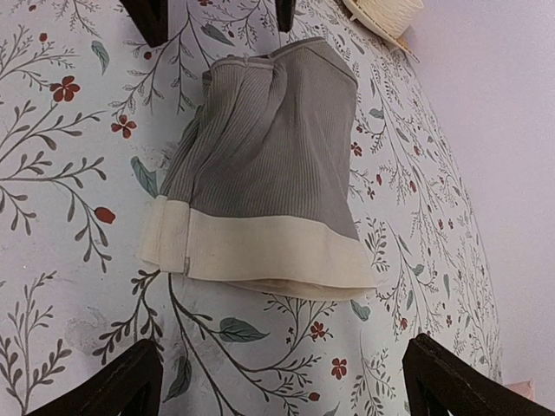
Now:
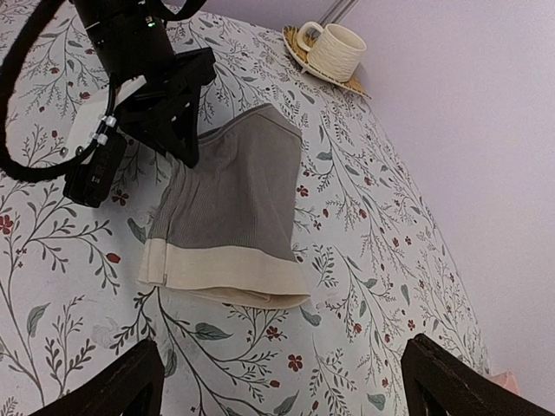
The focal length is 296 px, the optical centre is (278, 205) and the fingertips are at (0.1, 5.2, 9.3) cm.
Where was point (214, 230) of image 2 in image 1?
[259, 192]
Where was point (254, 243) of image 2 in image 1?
[315, 214]
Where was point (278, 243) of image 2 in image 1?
[341, 215]
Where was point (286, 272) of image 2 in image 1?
[352, 256]
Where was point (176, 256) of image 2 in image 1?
[204, 228]
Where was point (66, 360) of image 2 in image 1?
[28, 369]
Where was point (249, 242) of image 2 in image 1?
[308, 211]
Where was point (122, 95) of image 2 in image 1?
out of view
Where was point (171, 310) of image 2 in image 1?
[186, 298]
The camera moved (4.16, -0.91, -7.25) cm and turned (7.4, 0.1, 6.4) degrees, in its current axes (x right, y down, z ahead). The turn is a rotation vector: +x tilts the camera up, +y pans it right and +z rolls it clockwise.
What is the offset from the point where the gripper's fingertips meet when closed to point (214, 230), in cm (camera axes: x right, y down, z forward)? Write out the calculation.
Match in image 1: (259, 192)
Lens distortion: small
With the camera's turn undone = (259, 192) rotated by (-7.4, -0.1, -6.4) degrees = (259, 232)
Shift in x = 259 - 214 = 45 px
Pixels from centre = 259 - 278 = -19 px
Depth = (focal length * move right - pixels from centre * move ahead) / shift = (296 * 4.16 - (-19) * (-7.25)) / 45 = (1231.36 - 137.75) / 45 = 1093.61 / 45 = 24.3 cm
Right of the camera ~ -5.4 cm
Down from the camera ~ 2.1 cm
Offset = (right, down, depth) - fingertips = (-5.4, 2.1, 24.3) - (0.1, 5.2, 9.3) = (-5.5, -3.1, 15.0) cm
Would closing now pinch that exact spot? no
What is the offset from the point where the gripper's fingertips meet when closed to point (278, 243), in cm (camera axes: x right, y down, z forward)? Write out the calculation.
Match in image 1: (341, 215)
Lens distortion: small
With the camera's turn undone = (341, 215) rotated by (-7.4, -0.1, -6.4) degrees = (344, 246)
Shift in x = 344 - 278 = 66 px
Pixels from centre = 344 - 278 = 66 px
Depth = (focal length * move right - pixels from centre * move ahead) / shift = (296 * 4.16 - 66 * (-7.25)) / 66 = (1231.36 - (-478.5)) / 66 = 1709.86 / 66 = 25.9 cm
Right of the camera = (x - centre x) * depth / focal length = (278 - 278) * 25.9 / 296 = 0.0 cm
Down from the camera = (y - centre y) * depth / focal length = (243 - 205) * 25.9 / 296 = 3.3 cm
Offset = (right, down, depth) - fingertips = (0.0, 3.3, 25.9) - (0.1, 5.2, 9.3) = (-0.1, -1.9, 16.6) cm
Would closing now pinch that exact spot? no
